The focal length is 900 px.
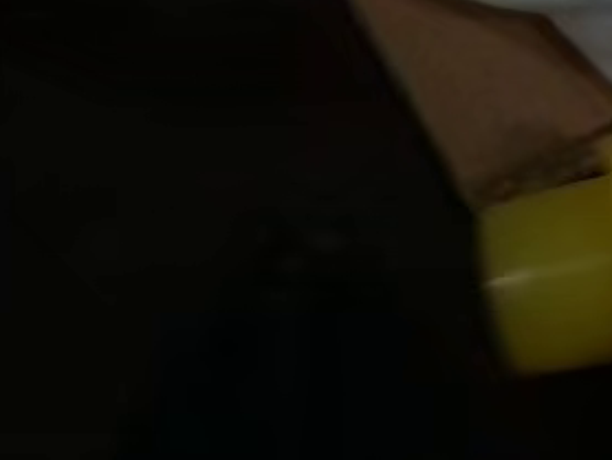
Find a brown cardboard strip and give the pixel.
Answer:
(465,80)

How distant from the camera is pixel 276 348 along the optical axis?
0.080m

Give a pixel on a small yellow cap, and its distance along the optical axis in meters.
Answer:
(575,271), 0.091 meters

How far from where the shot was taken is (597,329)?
9.1cm

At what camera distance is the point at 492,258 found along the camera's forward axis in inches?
3.79

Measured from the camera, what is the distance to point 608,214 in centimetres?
9.1

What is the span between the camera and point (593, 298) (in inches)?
3.56

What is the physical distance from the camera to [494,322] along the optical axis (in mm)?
99
